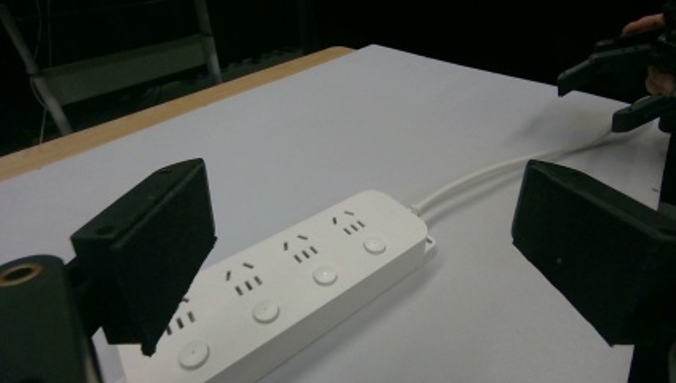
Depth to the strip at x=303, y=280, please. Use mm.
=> 217
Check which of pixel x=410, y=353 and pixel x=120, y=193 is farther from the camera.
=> pixel x=120, y=193
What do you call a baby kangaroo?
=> A joey
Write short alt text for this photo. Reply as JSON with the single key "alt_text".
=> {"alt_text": "A white power strip with its cord on a white tabletop, seen between the dark jaws of a robot gripper"}
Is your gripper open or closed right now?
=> It is open
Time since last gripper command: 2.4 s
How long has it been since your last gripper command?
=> 2.4 s
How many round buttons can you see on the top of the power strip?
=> You can see four round buttons on it.
